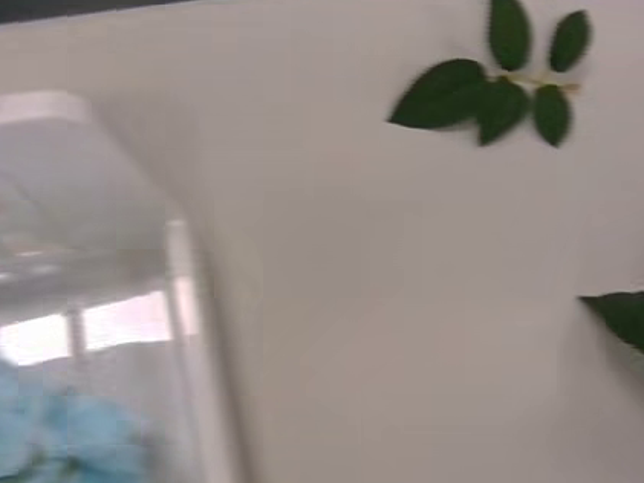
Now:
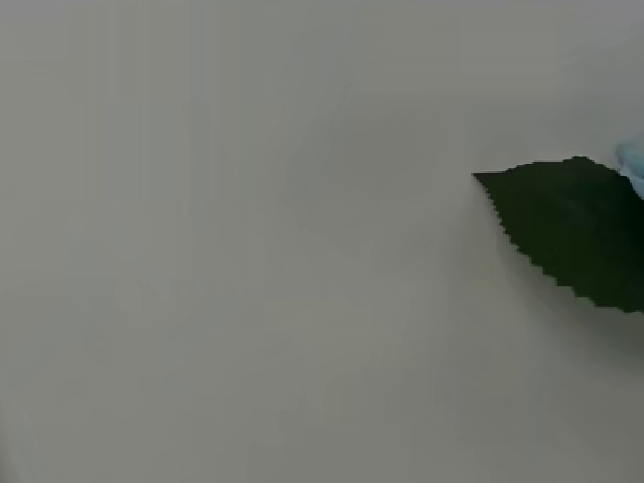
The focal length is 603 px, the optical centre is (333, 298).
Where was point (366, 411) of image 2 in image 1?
[515, 451]
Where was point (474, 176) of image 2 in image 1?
[578, 298]
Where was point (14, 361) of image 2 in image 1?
[273, 400]
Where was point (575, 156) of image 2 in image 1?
[642, 291]
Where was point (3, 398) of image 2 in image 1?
[264, 425]
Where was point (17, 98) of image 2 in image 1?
[283, 228]
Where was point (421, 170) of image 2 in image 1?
[544, 293]
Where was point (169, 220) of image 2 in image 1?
[381, 313]
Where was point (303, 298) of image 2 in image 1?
[471, 371]
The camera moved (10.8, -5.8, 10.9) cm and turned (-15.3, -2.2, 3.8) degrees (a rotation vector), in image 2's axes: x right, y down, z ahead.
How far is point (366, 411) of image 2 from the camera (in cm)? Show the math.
In image 1: (515, 451)
Lens distortion: small
With the camera's turn undone = (515, 451) rotated by (15.3, 2.2, -3.8) degrees = (539, 275)
Shift in x = 539 - 366 = 173 px
Pixels from centre = 539 - 333 = 206 px
Depth = (focal length × move right - pixels from centre × move ahead) / shift = (603 × 10.8 - 206 × 10.9) / 173 = (6512.4 - 2245.4) / 173 = 4267 / 173 = 24.7 cm
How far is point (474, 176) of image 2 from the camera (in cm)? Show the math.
In image 1: (578, 298)
Lens distortion: small
With the camera's turn undone = (578, 298) rotated by (15.3, 2.2, -3.8) degrees = (610, 113)
Shift in x = 610 - 474 = 136 px
Pixels from centre = 610 - 333 = 277 px
Depth = (focal length × move right - pixels from centre × move ahead) / shift = (603 × 10.8 - 277 × 10.9) / 136 = (6512.4 - 3019.3) / 136 = 3493.1 / 136 = 25.7 cm
